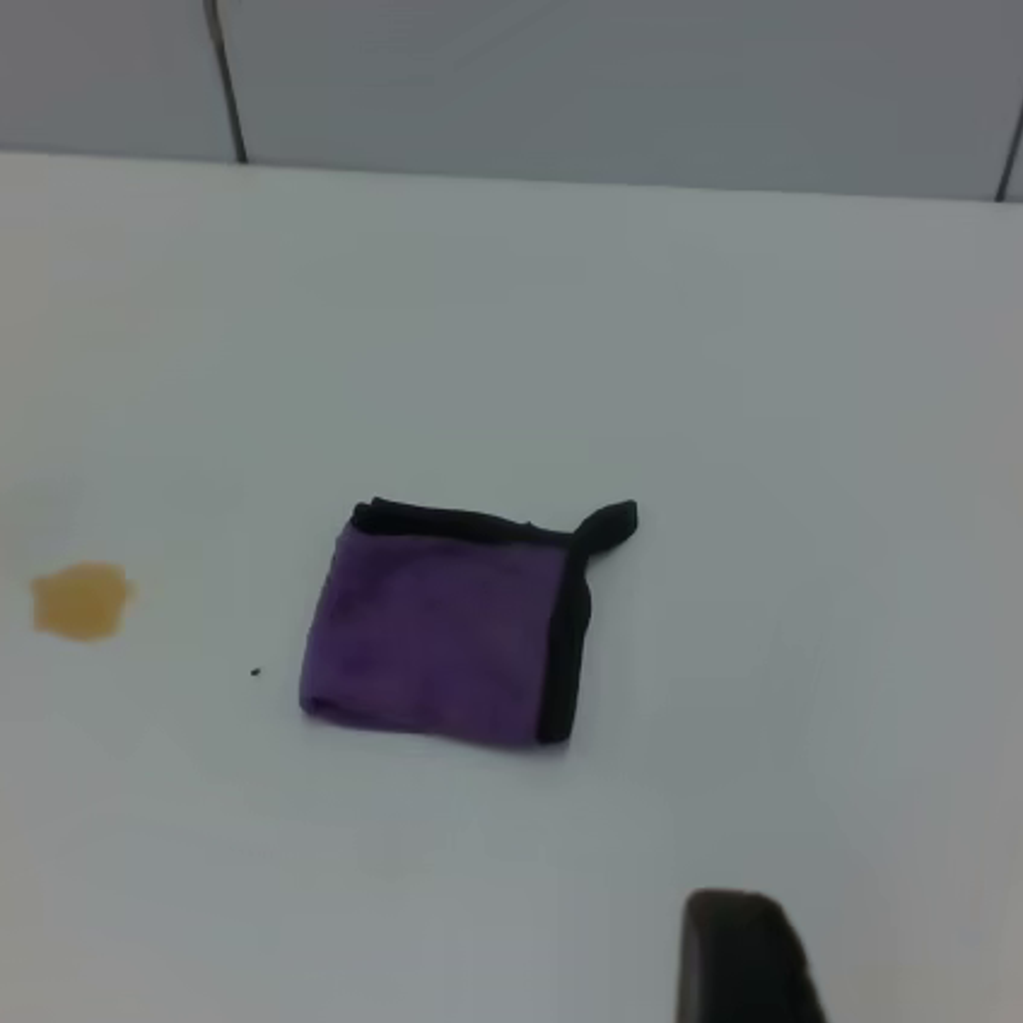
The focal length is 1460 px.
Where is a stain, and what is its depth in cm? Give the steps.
Location: (78, 601)
Edge pixels: (34, 601), (126, 601)
Apparent span = 126 - 34 = 92 px
True span: about 4.0 cm
Depth = focal length * true span / apparent span = 1460 * 4.0 / 92 = 63.5 cm
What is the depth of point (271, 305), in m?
0.743
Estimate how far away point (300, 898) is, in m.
0.548
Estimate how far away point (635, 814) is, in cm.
55.9
